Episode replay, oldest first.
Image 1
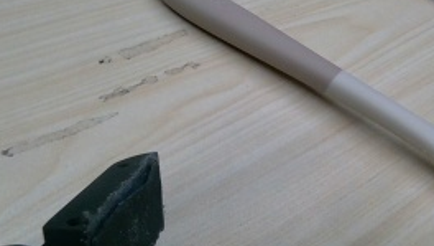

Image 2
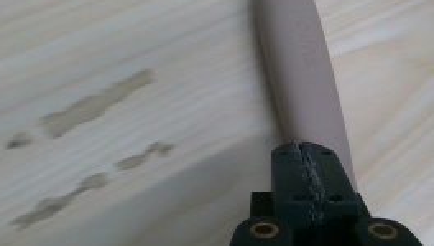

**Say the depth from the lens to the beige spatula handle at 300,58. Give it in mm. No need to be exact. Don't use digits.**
One hundred nine millimetres.

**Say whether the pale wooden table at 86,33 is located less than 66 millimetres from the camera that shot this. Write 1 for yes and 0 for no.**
0

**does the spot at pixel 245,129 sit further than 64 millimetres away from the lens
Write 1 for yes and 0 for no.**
1

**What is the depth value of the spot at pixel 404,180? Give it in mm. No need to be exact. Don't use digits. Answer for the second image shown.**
One hundred twenty-four millimetres.

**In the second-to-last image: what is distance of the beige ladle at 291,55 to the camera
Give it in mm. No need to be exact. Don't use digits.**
One hundred eighty-one millimetres.

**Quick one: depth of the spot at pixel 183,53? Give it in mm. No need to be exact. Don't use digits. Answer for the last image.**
One hundred thirty-seven millimetres.

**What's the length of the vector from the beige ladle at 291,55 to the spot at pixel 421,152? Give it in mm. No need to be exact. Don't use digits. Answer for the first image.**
Seventy-nine millimetres.

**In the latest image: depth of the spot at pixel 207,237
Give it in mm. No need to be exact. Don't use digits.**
One hundred seventeen millimetres.

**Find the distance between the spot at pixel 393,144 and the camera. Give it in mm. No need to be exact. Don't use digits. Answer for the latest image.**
One hundred twenty-nine millimetres.

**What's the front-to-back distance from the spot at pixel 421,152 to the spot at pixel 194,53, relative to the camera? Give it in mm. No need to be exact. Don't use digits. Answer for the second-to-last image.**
Forty-six millimetres.

